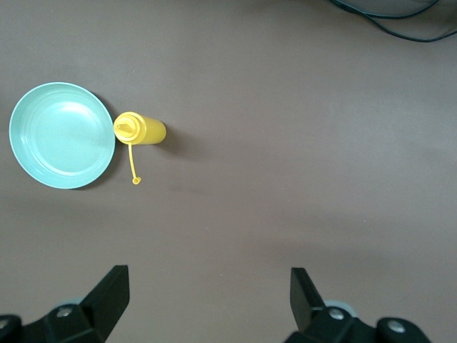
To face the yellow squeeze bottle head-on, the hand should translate 4.7 inches left and 3.7 inches up.
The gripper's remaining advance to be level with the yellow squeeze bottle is 9.5 inches.
